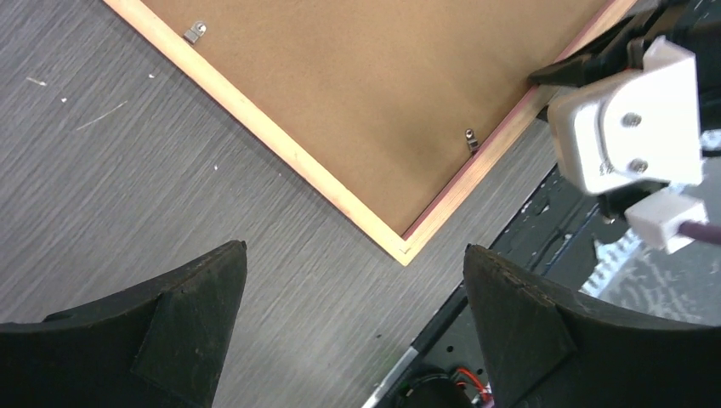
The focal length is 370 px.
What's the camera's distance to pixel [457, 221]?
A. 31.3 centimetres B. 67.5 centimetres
A
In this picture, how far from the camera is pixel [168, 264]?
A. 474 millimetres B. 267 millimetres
B
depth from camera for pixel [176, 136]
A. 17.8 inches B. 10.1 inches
B
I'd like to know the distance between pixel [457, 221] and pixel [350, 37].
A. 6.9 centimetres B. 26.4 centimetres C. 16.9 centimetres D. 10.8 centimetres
C
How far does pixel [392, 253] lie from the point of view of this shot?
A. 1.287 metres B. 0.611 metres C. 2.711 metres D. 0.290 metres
D
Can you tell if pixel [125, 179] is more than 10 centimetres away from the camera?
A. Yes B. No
A
